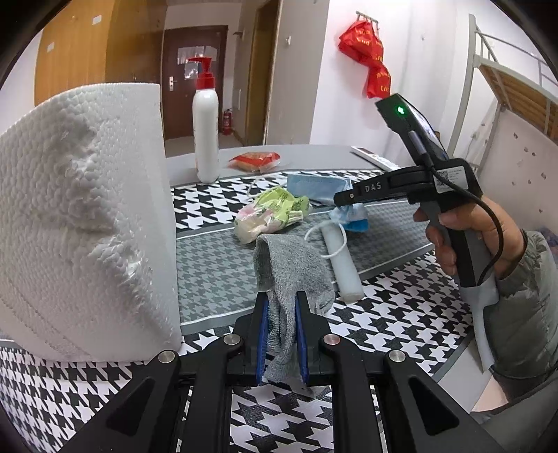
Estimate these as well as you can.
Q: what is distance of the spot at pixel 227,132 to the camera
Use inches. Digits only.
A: 123.5
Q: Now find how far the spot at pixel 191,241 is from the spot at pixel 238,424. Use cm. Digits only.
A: 17.6
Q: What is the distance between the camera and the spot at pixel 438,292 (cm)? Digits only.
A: 18.6
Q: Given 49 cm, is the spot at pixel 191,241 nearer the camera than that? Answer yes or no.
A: yes
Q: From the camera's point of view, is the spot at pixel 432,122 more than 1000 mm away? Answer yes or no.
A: yes
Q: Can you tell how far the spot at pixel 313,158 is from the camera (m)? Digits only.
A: 0.432
